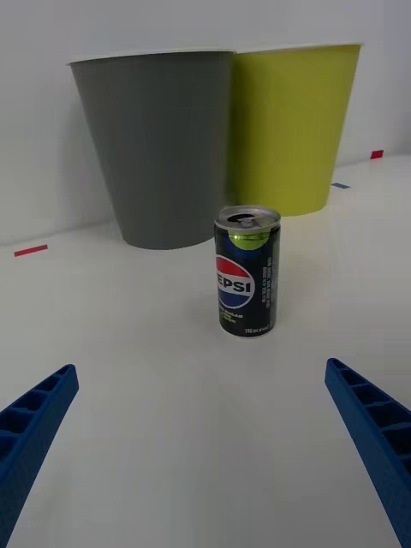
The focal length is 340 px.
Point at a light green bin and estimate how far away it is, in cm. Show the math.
Pixel: (290, 128)
Opposite edges: (288, 216), (296, 48)
Size in pixels = sqrt((296 - 288)^2 + (216 - 48)^2) = 168 px
Actual size ≈ 22.9 cm
Distance from the camera = focal length * actual size / size in pixels = 340 * 22.9 / 168 = 46.3 cm
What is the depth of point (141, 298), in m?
0.366
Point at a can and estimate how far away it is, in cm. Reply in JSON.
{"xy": [246, 271], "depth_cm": 26.0}
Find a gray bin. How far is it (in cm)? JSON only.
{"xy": [153, 145], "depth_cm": 39.2}
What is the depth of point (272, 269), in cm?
26.8
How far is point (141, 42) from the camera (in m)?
0.491
